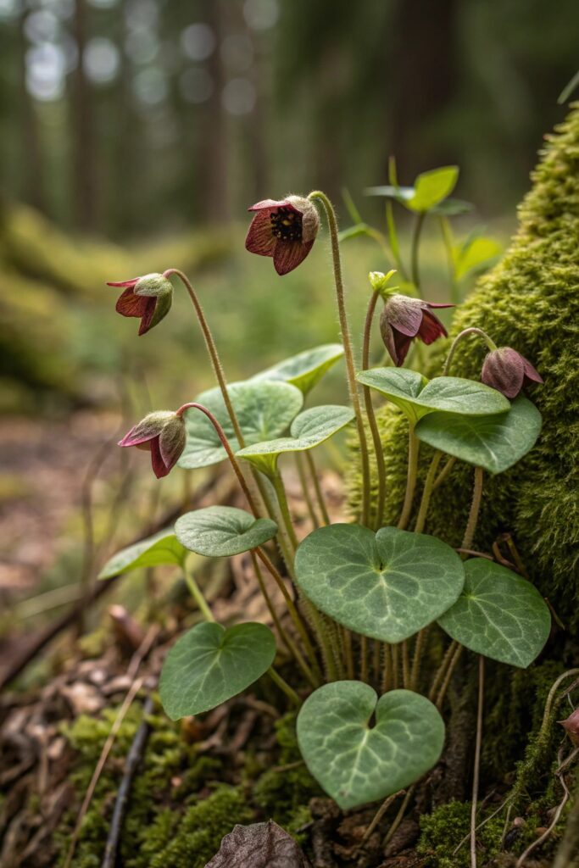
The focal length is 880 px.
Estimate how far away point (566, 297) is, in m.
0.293
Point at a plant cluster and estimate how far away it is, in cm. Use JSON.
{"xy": [361, 559], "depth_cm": 24.7}
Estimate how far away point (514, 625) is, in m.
0.243
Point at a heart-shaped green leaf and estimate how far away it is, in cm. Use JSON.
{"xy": [378, 578], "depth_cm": 24.1}
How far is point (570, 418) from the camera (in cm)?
27.8
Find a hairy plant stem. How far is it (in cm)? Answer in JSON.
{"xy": [347, 347], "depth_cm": 27.1}
